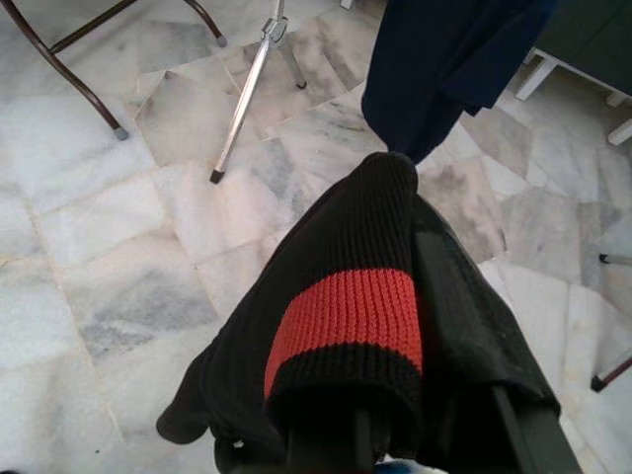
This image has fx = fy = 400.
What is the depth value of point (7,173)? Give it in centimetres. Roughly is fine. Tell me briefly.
Somewhere near 89 cm.
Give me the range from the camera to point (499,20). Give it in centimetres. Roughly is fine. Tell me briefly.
Estimated at 57 cm.
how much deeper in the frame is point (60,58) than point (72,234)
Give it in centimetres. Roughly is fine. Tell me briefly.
About 20 cm further away.
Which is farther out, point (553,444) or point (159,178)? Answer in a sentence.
It's point (159,178).
